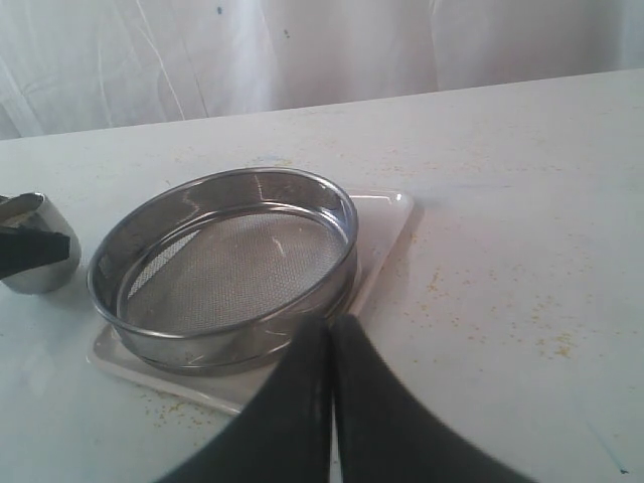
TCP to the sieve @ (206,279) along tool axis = 0.280 metres.
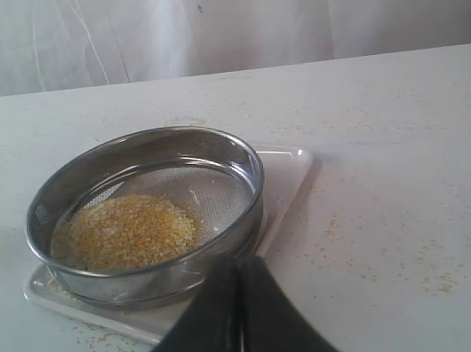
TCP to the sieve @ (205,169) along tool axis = 0.341 metres.
